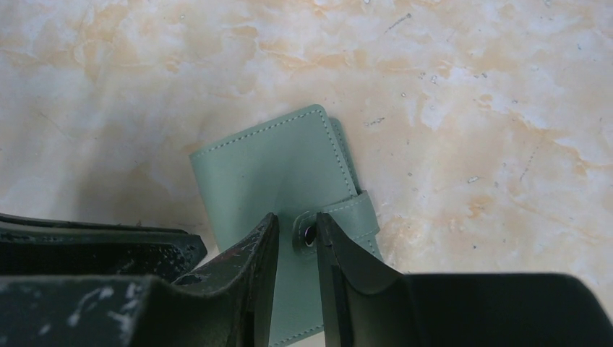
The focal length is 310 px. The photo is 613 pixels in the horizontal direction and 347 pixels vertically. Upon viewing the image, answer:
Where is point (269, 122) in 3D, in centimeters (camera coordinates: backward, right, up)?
(-16.0, -1.9, 2.7)

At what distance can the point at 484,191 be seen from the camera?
169 millimetres

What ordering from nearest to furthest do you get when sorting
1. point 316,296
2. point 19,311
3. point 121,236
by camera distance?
1. point 19,311
2. point 121,236
3. point 316,296

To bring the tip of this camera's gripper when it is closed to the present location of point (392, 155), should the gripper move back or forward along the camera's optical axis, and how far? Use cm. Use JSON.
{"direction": "forward", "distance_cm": 2.1}

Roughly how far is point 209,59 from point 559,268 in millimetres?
223

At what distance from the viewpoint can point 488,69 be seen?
171 mm

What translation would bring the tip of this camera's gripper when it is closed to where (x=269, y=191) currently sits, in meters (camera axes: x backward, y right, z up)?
(-0.008, -0.014, 0.012)

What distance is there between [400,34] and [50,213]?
0.704ft

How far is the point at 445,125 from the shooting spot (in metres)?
0.170

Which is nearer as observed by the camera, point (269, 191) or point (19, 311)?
point (19, 311)

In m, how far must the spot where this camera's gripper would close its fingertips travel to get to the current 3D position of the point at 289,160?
0.030

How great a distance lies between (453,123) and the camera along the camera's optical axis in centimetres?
17.0

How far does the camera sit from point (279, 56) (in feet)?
0.561

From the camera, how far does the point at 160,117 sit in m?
0.170

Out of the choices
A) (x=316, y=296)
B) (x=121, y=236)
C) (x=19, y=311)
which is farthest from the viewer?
(x=316, y=296)

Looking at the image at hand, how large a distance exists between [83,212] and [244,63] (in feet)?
0.390

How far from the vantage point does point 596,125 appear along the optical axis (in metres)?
0.171

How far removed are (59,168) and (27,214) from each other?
30 mm

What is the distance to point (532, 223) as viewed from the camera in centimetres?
16.9

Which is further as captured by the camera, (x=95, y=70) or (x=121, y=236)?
(x=95, y=70)

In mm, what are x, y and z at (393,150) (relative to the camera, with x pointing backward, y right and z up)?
(-170, 47, 13)

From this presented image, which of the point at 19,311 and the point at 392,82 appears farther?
the point at 392,82

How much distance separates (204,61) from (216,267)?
0.419 feet

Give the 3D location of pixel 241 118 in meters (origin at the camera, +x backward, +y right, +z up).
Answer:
(-0.170, -0.036, 0.031)

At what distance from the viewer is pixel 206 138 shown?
0.169 m

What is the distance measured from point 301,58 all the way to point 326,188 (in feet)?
0.238

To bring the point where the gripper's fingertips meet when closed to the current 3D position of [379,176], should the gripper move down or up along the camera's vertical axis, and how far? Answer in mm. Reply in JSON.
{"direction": "up", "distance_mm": 20}
